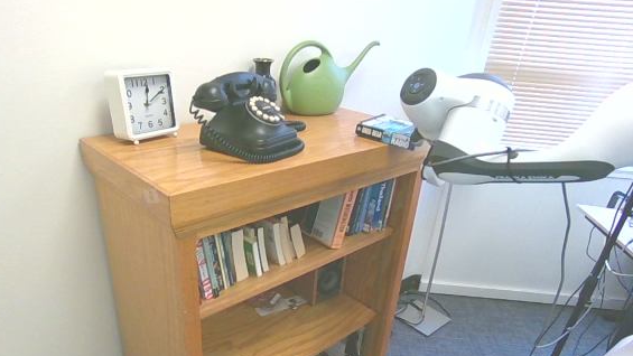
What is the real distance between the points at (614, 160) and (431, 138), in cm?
31.2
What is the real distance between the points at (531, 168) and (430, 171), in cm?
25.9
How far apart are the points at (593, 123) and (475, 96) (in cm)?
17.8
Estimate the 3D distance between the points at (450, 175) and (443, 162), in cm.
2.5
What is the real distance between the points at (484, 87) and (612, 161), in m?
0.219
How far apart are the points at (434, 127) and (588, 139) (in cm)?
25.3
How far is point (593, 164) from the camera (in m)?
0.605
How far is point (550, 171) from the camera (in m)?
0.641
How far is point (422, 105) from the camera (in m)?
0.752
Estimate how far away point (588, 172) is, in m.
0.615
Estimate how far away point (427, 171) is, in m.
0.909
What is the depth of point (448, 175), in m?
0.748
